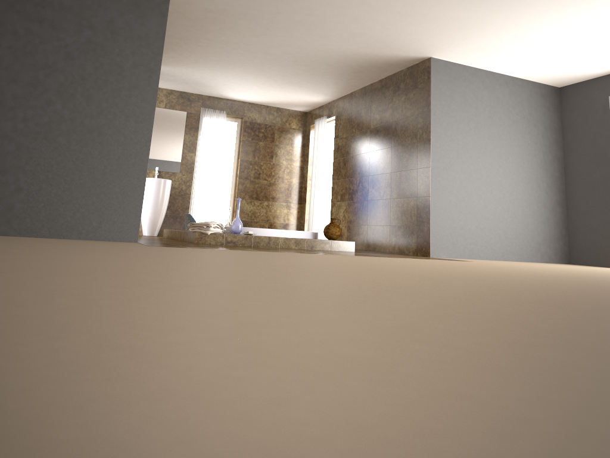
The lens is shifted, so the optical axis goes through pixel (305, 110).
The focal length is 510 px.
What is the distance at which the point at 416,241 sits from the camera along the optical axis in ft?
20.9

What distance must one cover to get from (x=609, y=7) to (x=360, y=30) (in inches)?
98.9

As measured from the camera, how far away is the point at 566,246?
703cm

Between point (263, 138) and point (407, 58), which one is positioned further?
point (263, 138)

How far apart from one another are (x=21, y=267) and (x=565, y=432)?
1.74 m

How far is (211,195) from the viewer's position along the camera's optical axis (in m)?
8.97

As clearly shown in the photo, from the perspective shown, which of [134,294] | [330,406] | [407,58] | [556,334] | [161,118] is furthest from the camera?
[161,118]

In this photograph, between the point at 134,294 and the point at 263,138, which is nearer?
the point at 134,294

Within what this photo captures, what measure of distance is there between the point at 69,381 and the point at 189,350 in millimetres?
193

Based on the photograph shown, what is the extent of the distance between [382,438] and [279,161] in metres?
9.23

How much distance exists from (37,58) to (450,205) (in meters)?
4.82

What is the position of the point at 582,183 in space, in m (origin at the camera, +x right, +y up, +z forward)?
(3.77, -1.00, 6.99)

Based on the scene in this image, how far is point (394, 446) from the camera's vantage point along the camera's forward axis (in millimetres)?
418

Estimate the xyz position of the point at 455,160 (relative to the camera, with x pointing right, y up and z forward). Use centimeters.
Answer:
(190, -63, 651)

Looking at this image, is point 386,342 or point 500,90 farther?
point 500,90

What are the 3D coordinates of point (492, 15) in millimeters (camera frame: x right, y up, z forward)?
(1960, 986, 5370)

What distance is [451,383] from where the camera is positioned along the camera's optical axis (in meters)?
0.62

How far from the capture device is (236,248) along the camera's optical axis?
16.1 ft

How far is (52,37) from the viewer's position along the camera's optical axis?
4.80m

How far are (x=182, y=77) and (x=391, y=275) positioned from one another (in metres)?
6.40

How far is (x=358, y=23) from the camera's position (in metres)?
5.78

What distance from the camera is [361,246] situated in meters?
7.50

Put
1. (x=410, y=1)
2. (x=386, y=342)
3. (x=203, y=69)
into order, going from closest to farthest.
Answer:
(x=386, y=342)
(x=410, y=1)
(x=203, y=69)
